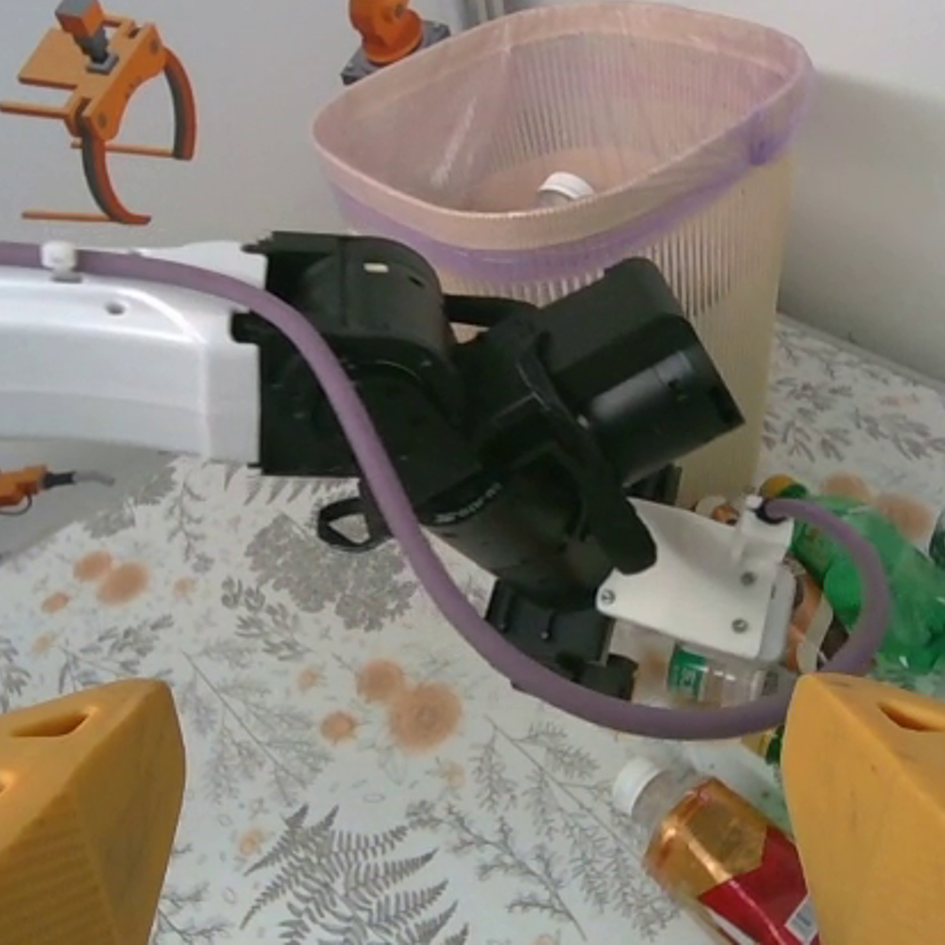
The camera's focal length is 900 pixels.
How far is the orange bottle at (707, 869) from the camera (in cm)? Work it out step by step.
True span ~ 5.6 cm
Opposite edges: (677, 901), (760, 815)
Span in the image = sqrt((760 - 677)**2 + (901 - 815)**2) = 120 px
Distance from the camera = focal length * true span / span in the image = 900 * 5.6 / 120 = 42.0 cm
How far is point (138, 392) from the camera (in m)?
0.27
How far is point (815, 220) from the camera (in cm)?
76.0
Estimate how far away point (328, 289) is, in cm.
28.7
